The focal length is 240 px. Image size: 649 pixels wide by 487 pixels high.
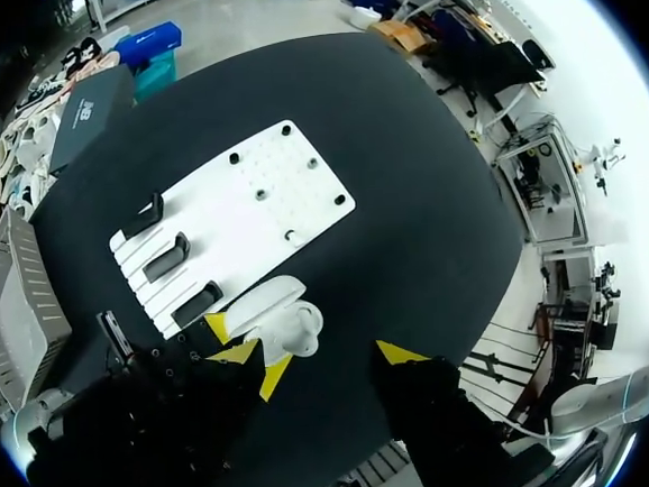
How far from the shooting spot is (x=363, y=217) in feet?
1.058

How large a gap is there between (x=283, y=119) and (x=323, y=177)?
0.363 ft

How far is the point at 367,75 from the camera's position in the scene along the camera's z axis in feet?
1.223

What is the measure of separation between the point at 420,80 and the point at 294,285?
562 millimetres

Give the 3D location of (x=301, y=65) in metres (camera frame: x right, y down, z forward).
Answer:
(-0.038, -0.317, 0.333)

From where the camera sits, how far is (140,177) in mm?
238

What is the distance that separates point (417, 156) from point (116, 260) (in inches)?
19.15

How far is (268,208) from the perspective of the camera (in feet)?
0.910

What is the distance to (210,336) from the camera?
0.381ft

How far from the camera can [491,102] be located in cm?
195.4

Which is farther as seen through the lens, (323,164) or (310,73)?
(310,73)

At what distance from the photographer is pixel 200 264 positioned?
246 mm

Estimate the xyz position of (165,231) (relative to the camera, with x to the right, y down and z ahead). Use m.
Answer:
(-0.188, -0.016, 0.236)

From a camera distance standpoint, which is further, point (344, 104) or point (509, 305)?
point (509, 305)

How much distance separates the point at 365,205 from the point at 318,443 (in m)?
0.364

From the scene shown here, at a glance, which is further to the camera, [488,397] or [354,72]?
[488,397]

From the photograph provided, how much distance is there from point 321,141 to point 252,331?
280 mm

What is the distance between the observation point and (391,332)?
31.5cm

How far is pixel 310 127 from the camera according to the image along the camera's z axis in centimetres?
31.8

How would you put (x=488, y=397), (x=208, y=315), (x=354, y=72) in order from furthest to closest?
(x=488, y=397) → (x=354, y=72) → (x=208, y=315)

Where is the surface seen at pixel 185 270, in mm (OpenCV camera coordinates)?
(-160, 30, 239)

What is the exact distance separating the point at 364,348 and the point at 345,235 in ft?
0.519

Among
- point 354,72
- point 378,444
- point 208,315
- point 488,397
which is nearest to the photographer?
point 208,315
